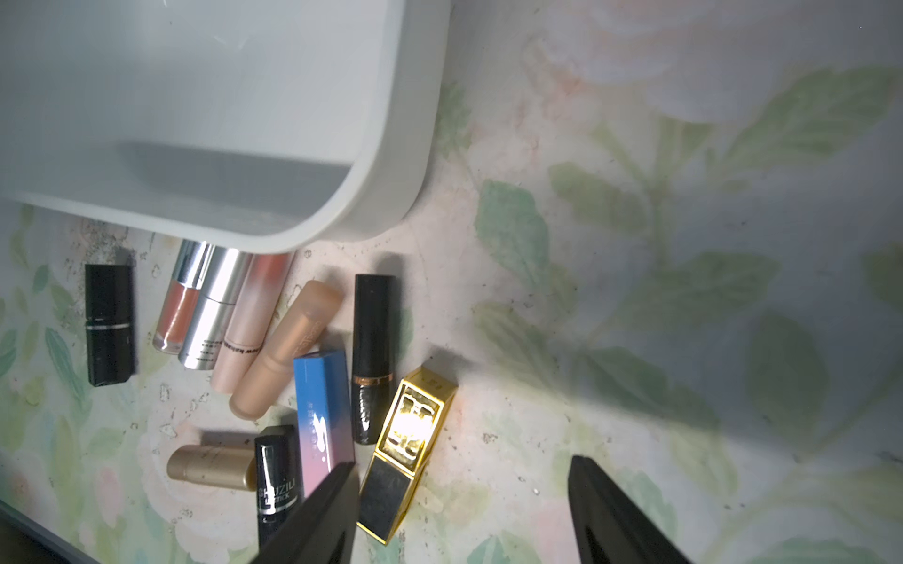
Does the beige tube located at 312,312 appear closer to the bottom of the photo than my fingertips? no
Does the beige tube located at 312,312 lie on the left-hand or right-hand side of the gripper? left
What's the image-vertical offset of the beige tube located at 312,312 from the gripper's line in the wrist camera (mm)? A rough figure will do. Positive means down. -5
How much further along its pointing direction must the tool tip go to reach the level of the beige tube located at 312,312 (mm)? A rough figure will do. 81
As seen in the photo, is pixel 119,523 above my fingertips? no
